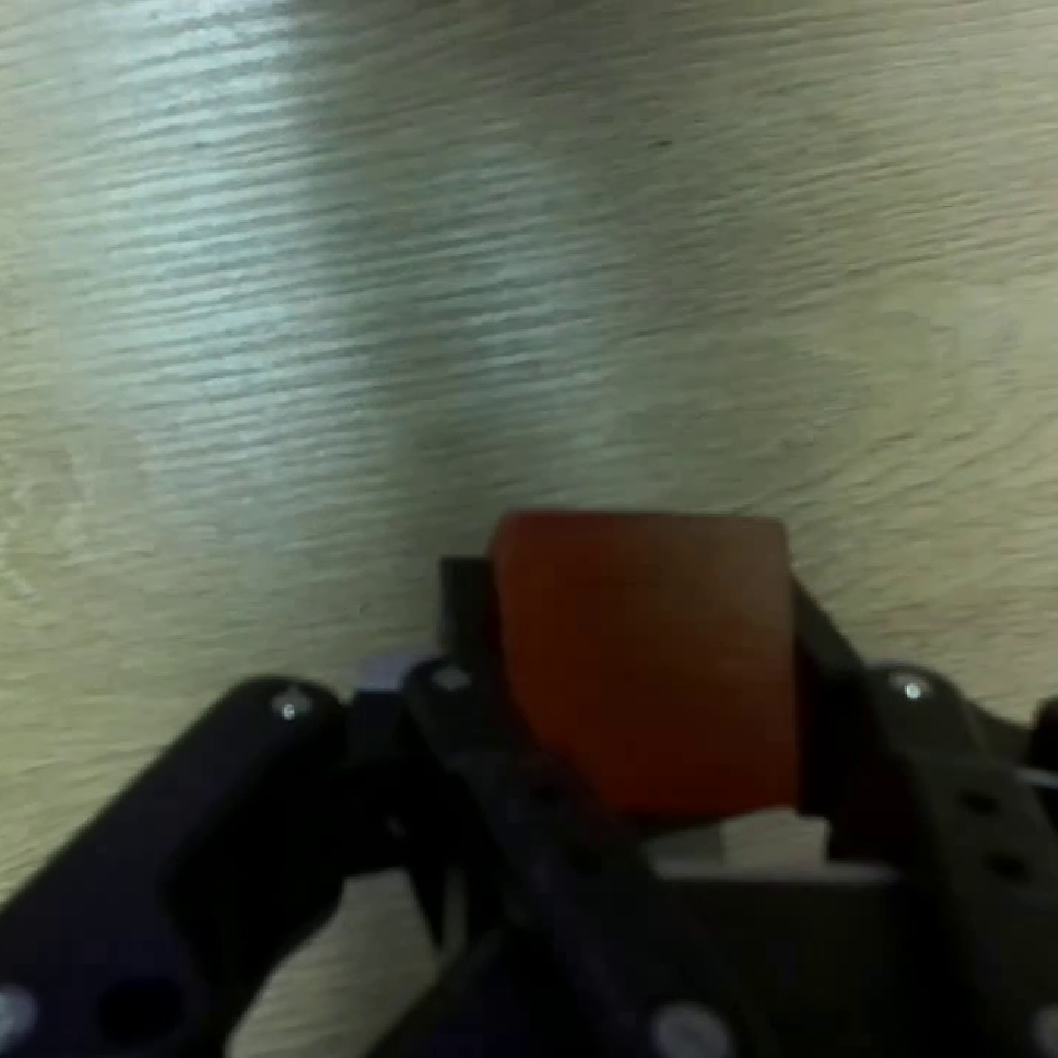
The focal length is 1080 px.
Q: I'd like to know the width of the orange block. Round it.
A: 0.04m
